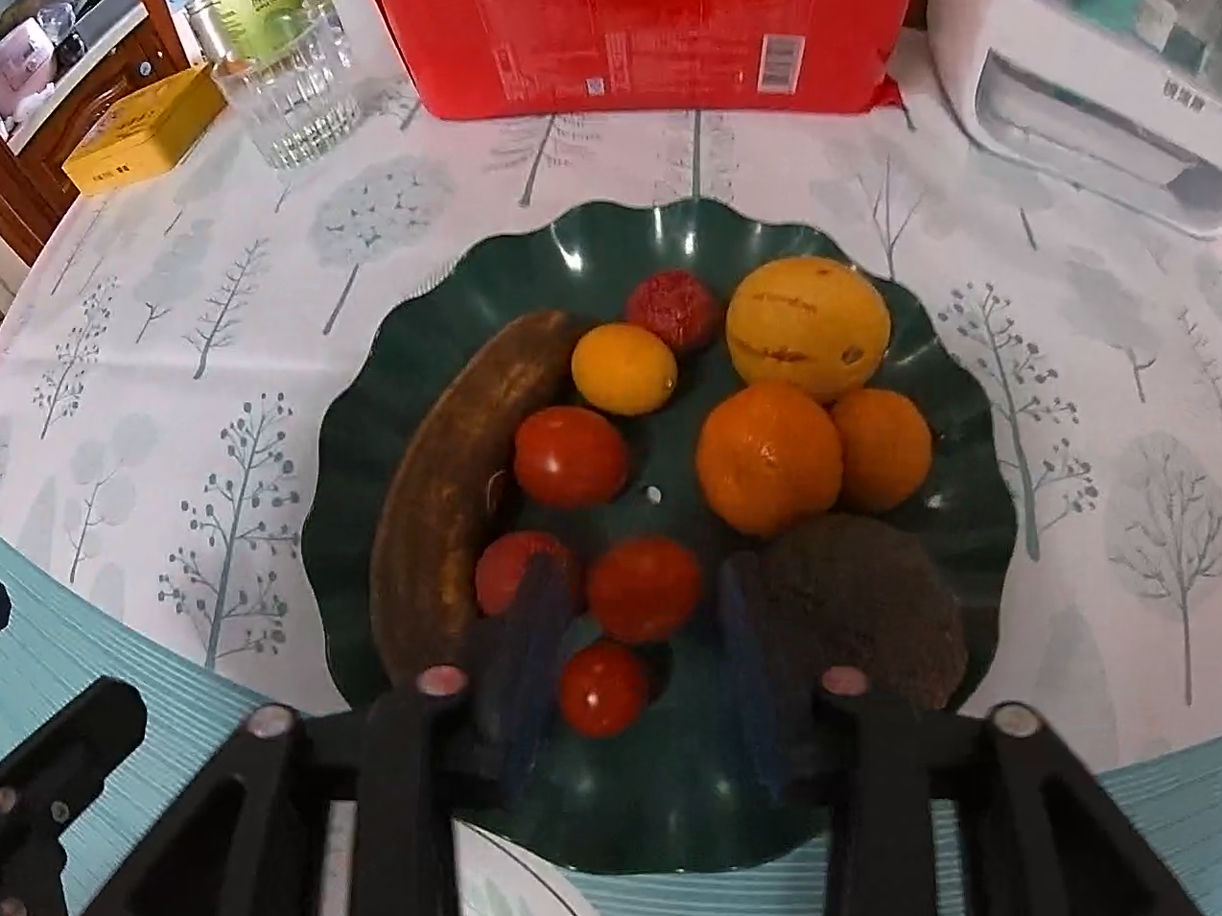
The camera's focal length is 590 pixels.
far object the dark green wavy plate at (x=662, y=797) vs the small yellow fruit at (x=624, y=368) = the small yellow fruit
the small yellow fruit at (x=624, y=368) grasp width = 0.03 m
